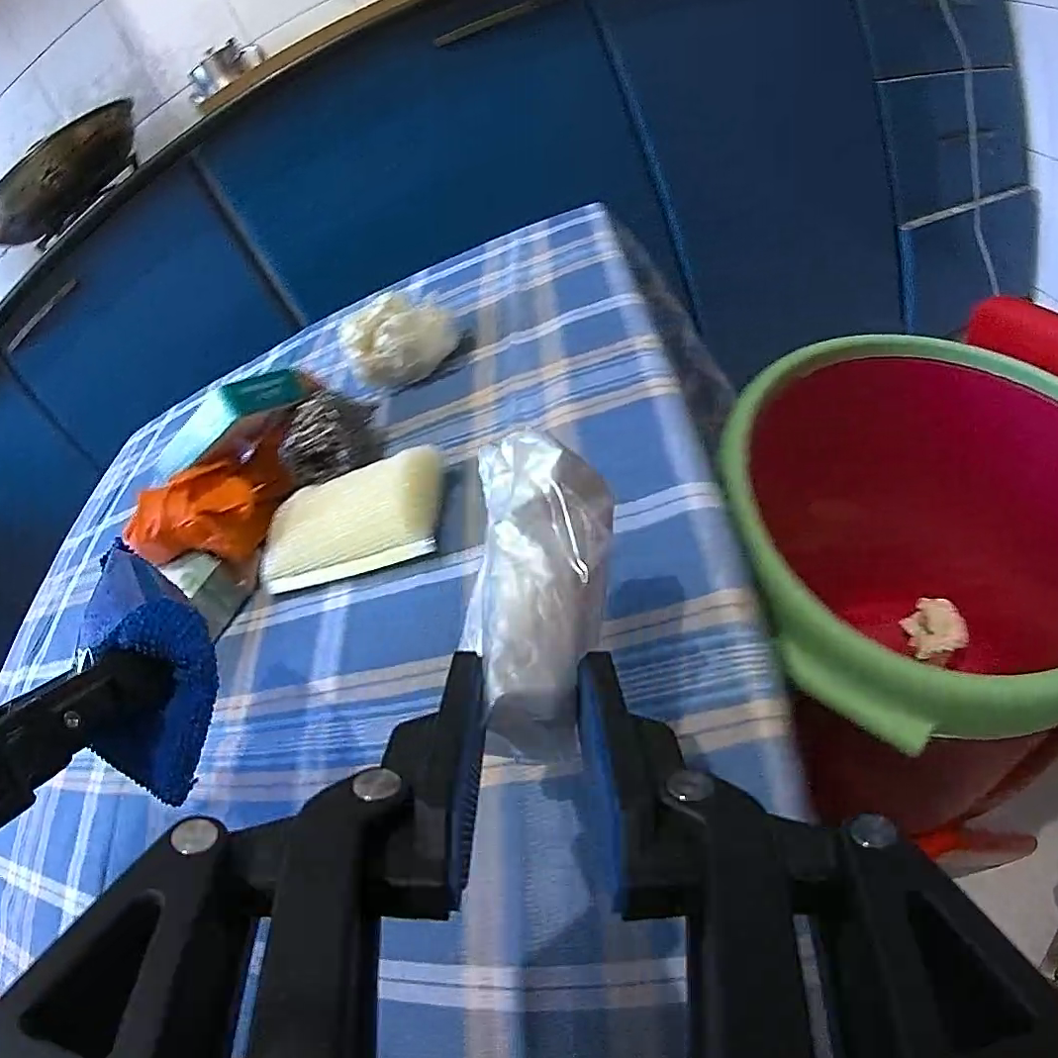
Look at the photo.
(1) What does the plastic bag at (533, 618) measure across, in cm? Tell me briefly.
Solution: Measured across, the plastic bag at (533, 618) comes to 2.8 centimetres.
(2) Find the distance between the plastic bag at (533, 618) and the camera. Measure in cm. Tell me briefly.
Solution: In camera coordinates, the plastic bag at (533, 618) has a depth of 12.2 centimetres.
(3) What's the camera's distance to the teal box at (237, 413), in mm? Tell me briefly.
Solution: Seen from the camera, the teal box at (237, 413) lies at a depth of 249 millimetres.
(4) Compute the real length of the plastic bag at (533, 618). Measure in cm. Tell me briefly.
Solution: The real-world length of the plastic bag at (533, 618) comes to approximately 7.3 centimetres.
